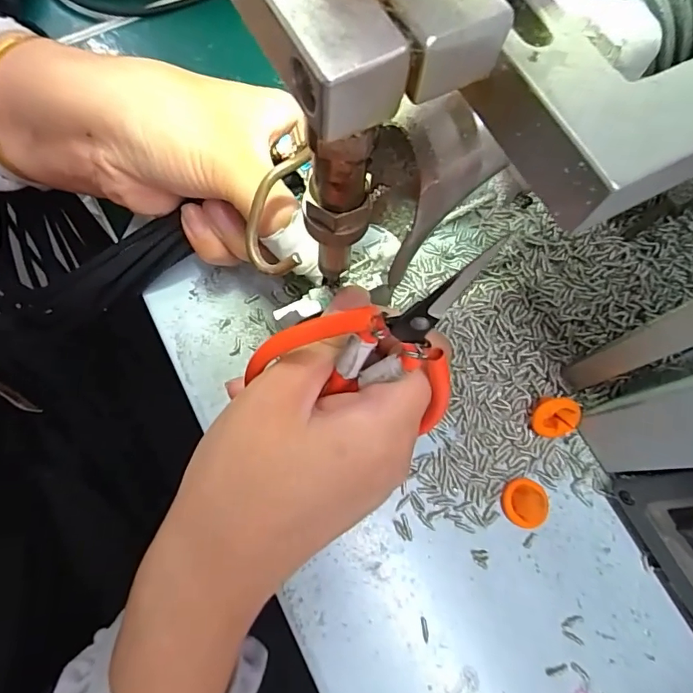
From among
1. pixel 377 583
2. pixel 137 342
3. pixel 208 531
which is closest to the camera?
pixel 208 531

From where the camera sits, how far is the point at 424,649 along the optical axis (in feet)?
0.62

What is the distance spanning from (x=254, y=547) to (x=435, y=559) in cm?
9.0

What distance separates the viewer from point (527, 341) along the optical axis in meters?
0.23

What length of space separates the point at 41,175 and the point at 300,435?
0.525ft

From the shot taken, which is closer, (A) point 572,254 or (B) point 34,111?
(B) point 34,111

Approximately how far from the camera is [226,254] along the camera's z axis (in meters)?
0.20

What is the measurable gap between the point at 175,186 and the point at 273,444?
10.5 centimetres

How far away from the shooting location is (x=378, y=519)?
204 millimetres

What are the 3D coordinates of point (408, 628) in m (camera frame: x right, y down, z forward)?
(0.025, 0.112, 0.191)

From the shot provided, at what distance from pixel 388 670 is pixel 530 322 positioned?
0.531 ft

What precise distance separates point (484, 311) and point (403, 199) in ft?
0.31

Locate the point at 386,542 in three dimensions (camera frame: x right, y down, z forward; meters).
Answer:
(0.017, 0.082, 0.201)

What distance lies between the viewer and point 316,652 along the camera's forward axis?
188mm

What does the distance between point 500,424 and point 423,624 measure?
89mm

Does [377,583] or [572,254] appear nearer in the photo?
[377,583]

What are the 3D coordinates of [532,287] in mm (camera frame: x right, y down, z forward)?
(92, -29, 236)

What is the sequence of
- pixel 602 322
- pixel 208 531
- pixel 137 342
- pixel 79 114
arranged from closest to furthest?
pixel 208 531 < pixel 79 114 < pixel 602 322 < pixel 137 342

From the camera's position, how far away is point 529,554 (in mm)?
203

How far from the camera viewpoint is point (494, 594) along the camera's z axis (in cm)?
19.7

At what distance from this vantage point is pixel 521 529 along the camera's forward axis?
0.20 meters

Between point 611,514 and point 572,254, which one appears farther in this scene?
point 572,254

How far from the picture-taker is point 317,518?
14.6 centimetres
